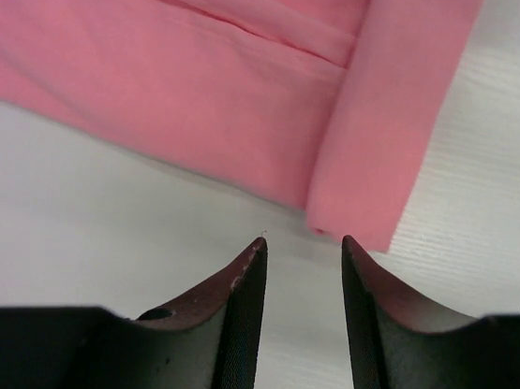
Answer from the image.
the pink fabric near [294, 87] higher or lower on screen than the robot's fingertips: Higher
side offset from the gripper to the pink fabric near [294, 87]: Left by 4 mm
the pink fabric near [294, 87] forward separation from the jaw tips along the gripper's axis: 101 mm
